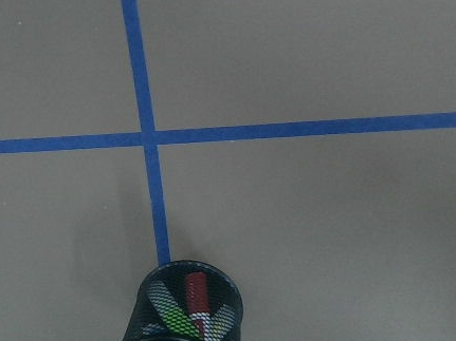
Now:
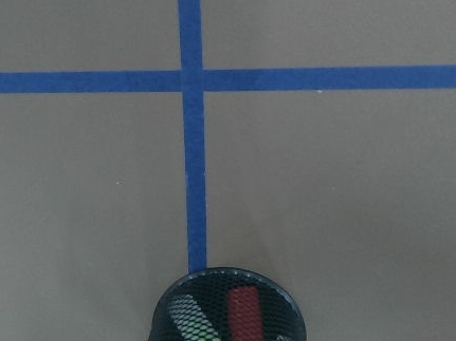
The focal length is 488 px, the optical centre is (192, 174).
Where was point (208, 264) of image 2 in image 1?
[171, 259]
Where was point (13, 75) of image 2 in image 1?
[29, 140]
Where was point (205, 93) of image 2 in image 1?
[158, 146]
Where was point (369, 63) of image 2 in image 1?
[262, 122]
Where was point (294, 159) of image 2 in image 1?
[221, 186]
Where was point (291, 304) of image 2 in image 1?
[229, 283]
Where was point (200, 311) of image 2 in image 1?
[167, 291]
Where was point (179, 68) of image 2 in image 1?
[139, 130]
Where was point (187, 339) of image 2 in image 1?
[158, 308]
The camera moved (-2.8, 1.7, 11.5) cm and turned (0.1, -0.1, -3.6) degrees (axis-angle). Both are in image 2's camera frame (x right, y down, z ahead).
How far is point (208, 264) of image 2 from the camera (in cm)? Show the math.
Same point in image 1: (171, 259)
Lens distortion: small
Corrected for the turn = (171, 259) rotated by (-0.1, 0.1, 3.6) degrees = (167, 258)
Shift in x = 167 - 208 = -41 px
Pixels from centre = 167 - 192 = -25 px
Depth = (focal length · move right - pixels from centre · move ahead) / shift = (488 · (-2.8) - (-25) · 11.5) / (-41) = (-1366.4 - (-287.5)) / (-41) = -1078.9 / (-41) = 26.3 cm
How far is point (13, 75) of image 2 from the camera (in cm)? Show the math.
Same point in image 1: (29, 140)
Lens distortion: small
Corrected for the turn = (29, 140) rotated by (-0.1, 0.1, 3.6) degrees = (32, 131)
Shift in y = 131 - 75 = 56 px
Pixels from centre = 131 - 174 = -43 px
Depth = (focal length · move down - pixels from centre · move ahead) / shift = (488 · 1.7 - (-43) · 11.5) / 56 = (829.6 - (-494.5)) / 56 = 1324.1 / 56 = 23.6 cm
